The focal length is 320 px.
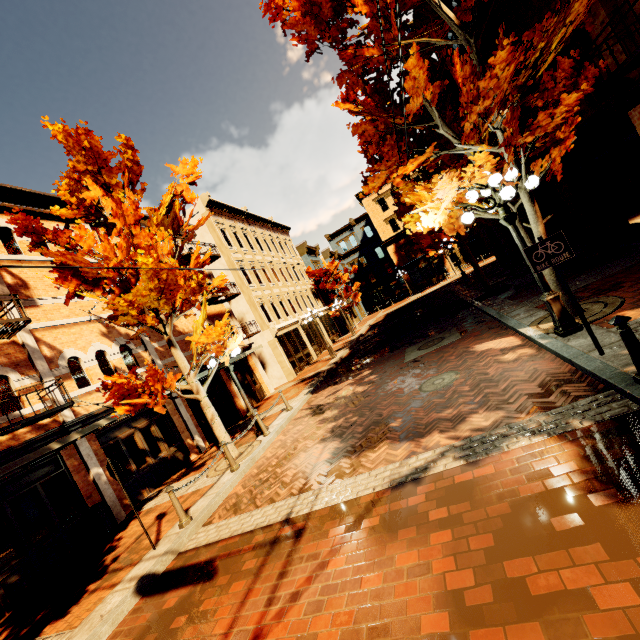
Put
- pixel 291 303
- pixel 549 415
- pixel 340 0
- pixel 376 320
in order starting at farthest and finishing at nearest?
pixel 376 320
pixel 291 303
pixel 340 0
pixel 549 415

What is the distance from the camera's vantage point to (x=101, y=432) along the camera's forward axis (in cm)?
1066

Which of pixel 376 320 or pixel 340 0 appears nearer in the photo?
pixel 340 0

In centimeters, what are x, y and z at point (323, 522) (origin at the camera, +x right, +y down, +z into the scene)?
(5, 298, 470)

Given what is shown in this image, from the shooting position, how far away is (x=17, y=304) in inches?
362

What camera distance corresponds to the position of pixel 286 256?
32062 millimetres

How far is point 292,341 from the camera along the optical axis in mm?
24109

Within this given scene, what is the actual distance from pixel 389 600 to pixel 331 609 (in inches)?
25.6

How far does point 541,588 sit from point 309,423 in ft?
25.8

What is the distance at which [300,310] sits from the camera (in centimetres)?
2800

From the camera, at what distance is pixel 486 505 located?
3500mm

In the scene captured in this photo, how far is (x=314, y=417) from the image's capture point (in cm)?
1035

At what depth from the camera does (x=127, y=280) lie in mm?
8859

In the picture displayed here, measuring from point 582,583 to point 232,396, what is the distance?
1609cm

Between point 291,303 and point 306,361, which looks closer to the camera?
point 306,361

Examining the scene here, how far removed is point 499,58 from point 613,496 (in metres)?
5.42

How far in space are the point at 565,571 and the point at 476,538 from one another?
0.79m

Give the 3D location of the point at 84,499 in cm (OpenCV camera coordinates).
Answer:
(-686, 523, 933)

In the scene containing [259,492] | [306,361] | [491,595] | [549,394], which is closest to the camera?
[491,595]

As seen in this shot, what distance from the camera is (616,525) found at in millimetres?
2635

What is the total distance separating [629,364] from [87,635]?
8697 millimetres

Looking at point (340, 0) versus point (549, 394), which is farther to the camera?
point (340, 0)

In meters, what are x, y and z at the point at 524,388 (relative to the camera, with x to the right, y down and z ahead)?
(3.49, 1.17, 5.46)
